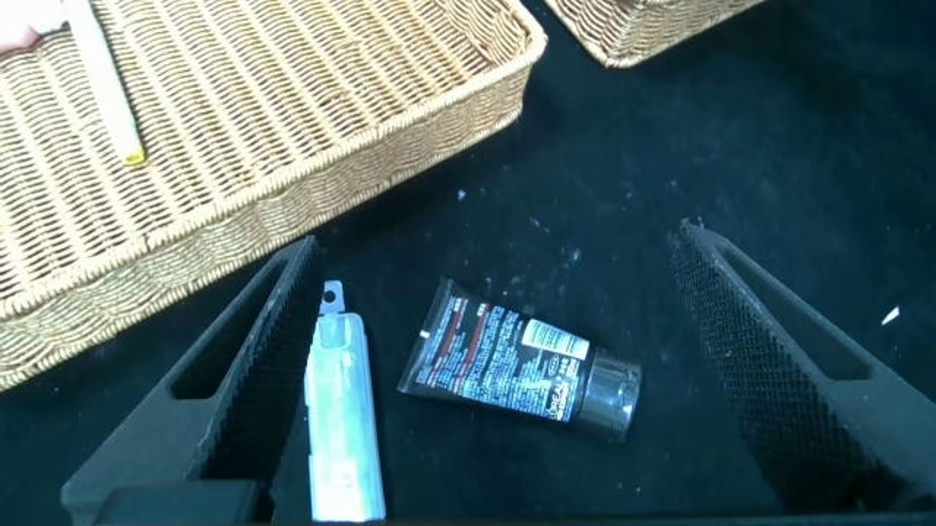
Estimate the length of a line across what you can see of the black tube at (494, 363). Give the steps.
True size: about 12.8 cm
Edges: (419, 333), (631, 419)
Apparent size = sqrt((631 - 419)^2 + (419 - 333)^2) = 229 px
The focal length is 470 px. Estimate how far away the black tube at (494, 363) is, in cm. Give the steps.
Depth = focal length * true size / apparent size = 470 * 12.8 / 229 = 26.3 cm
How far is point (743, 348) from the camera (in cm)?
9.0
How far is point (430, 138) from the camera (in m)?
0.310
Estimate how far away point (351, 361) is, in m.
0.274
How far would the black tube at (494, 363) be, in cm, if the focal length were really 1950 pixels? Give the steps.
Depth = focal length * true size / apparent size = 1950 * 12.8 / 229 = 109.0 cm
